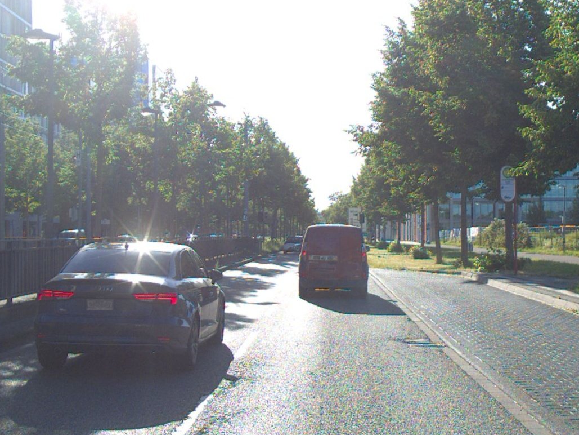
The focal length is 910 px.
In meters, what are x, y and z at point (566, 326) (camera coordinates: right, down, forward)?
(4.52, 1.70, 14.55)

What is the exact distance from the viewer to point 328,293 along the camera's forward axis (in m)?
24.0

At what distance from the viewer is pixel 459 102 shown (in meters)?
30.0

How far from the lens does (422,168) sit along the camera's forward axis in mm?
49308

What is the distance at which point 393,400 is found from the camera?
8464mm

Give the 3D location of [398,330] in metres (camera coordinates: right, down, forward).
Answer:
(1.84, 1.83, 15.30)

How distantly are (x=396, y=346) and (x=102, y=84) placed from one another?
37.3 ft

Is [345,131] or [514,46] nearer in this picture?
[514,46]

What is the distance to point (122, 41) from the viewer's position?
21774 millimetres

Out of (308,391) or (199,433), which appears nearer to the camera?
(199,433)

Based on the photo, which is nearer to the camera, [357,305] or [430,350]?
[430,350]

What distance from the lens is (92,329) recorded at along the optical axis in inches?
355

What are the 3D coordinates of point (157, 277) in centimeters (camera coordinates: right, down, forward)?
(-132, 57, 923)

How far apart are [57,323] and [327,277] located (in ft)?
43.1

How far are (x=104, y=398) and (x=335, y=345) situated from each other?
16.2 ft

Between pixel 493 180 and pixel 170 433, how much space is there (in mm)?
28047

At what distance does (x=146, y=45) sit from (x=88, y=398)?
603 inches

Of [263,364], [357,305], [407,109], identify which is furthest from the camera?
[407,109]

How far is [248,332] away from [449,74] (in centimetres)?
1709

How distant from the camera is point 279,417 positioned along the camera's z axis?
7794 millimetres

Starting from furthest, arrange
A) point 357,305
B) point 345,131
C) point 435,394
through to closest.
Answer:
point 345,131 → point 357,305 → point 435,394

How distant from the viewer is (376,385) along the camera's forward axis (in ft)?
31.1

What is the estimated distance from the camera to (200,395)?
347 inches
